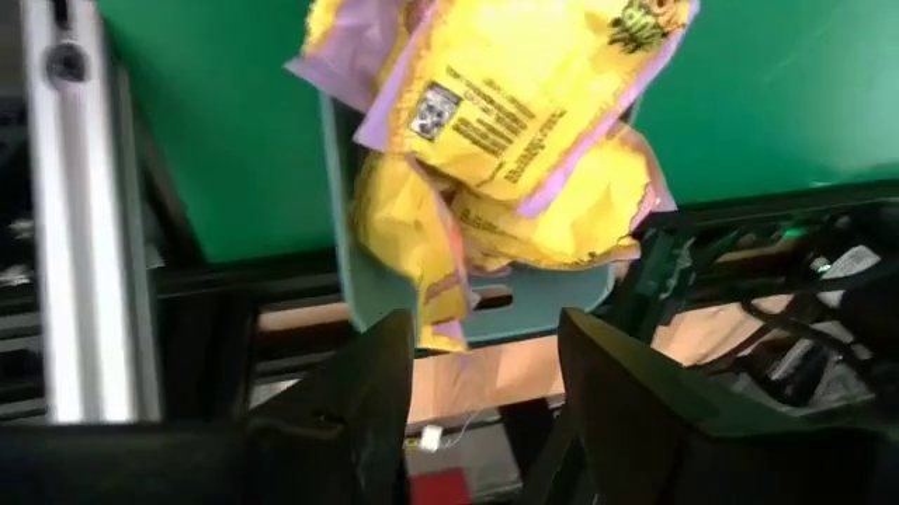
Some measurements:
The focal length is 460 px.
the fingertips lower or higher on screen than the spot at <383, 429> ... Higher.
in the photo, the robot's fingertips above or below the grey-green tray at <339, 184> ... Below.
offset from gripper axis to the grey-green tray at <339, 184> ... Left: 41 millimeters, up: 28 millimeters.
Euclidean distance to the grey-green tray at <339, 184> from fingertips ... 57 millimeters.
